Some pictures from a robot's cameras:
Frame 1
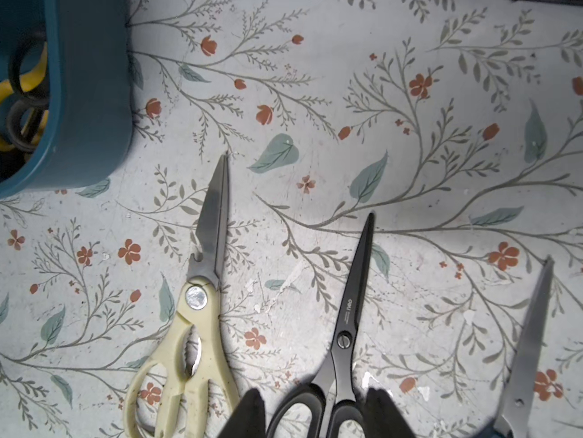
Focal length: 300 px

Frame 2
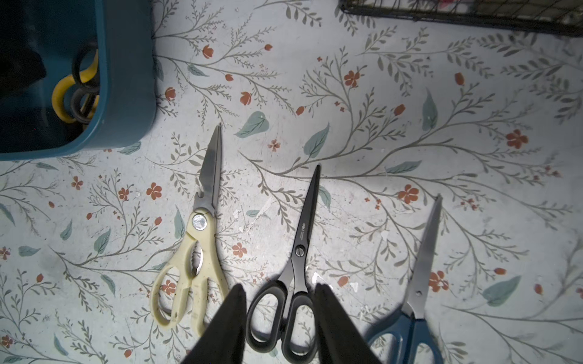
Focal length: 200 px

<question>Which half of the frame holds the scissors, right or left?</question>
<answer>left</answer>
